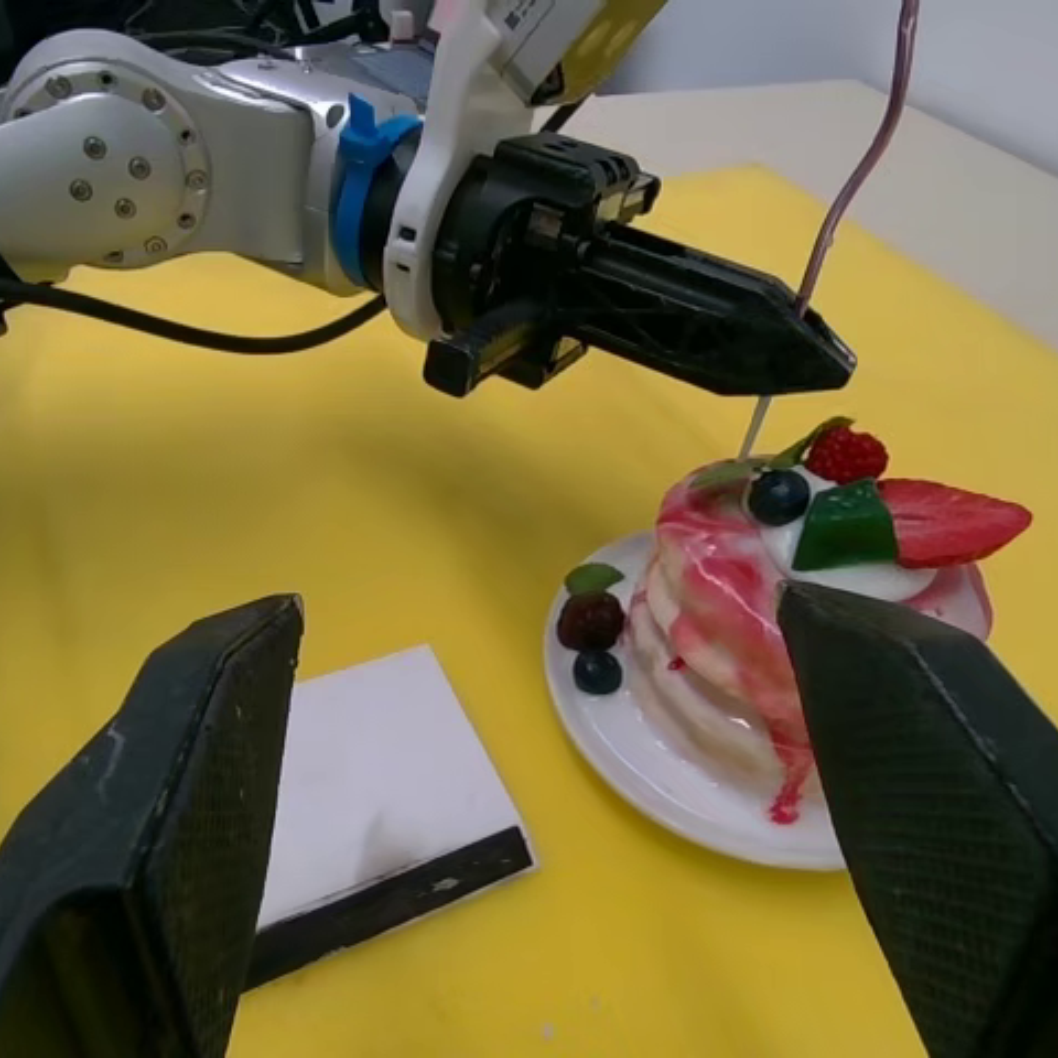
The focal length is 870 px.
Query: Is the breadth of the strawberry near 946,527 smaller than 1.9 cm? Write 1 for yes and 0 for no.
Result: 0
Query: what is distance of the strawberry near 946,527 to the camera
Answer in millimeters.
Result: 202 mm
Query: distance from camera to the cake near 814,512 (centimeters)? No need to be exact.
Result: 20 cm
